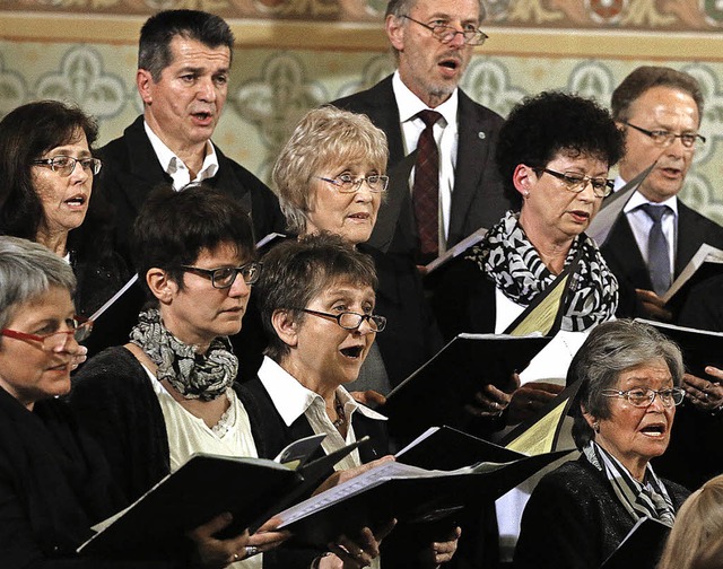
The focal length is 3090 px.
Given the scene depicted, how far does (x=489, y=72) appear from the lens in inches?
462

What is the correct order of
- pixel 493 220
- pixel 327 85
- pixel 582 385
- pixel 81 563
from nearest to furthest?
pixel 81 563 < pixel 582 385 < pixel 493 220 < pixel 327 85

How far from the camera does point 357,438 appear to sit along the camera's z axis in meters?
7.04

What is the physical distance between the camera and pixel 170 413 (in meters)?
6.20

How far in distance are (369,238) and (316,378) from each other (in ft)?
5.75

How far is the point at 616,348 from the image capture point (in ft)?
26.4

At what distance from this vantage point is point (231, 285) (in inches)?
253

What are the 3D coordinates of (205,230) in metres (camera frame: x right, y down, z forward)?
(-0.33, -0.11, 6.46)

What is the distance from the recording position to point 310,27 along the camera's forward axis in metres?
11.6

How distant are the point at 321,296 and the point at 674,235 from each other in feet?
12.1

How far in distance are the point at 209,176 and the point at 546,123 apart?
1021mm

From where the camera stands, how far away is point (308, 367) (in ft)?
22.8

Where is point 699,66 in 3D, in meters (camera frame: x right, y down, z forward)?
(1.29, -0.83, 11.78)

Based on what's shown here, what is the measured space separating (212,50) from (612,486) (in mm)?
2223

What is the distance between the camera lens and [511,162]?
9.02 m

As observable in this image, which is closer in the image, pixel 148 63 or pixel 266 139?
pixel 148 63

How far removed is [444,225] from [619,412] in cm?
198

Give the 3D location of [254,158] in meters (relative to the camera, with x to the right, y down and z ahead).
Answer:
(-0.40, -0.48, 11.69)

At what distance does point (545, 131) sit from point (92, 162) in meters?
1.73

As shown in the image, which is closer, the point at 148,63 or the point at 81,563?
the point at 81,563

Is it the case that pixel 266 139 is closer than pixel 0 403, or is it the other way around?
pixel 0 403

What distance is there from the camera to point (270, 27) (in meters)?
11.6

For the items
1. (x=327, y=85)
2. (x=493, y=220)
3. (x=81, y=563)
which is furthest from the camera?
(x=327, y=85)
